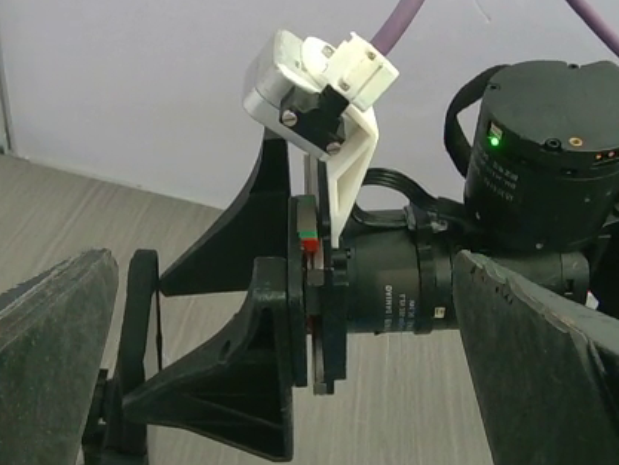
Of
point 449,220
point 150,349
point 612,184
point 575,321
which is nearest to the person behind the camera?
point 575,321

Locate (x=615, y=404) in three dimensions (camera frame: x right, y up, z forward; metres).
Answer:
(0.040, -0.023, 0.079)

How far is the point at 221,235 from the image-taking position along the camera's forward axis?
0.313 m

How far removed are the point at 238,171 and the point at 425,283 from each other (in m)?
0.584

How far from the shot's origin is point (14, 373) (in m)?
0.095

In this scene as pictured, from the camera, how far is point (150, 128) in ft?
2.551

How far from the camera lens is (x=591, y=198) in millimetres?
213

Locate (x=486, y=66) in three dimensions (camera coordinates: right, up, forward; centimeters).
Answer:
(20.3, 19.1, 66.0)

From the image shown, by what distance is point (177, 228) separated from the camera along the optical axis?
0.737m

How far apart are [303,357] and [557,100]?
0.133 m

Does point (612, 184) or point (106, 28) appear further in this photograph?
point (106, 28)

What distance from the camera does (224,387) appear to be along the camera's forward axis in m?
0.249

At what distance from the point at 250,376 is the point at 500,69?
0.159m

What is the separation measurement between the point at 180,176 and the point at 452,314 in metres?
0.628

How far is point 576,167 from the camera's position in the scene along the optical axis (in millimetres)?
201

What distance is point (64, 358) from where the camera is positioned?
11.6cm

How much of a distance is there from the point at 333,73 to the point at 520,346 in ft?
0.398

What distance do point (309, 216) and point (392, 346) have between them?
18.34 inches

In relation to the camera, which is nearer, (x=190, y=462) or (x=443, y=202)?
(x=443, y=202)

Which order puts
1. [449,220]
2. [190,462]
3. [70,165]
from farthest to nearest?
1. [70,165]
2. [190,462]
3. [449,220]

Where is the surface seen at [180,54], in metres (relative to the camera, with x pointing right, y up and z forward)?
(-0.159, 0.220, 0.702)

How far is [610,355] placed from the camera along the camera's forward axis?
3.27 inches

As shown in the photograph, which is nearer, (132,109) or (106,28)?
(106,28)
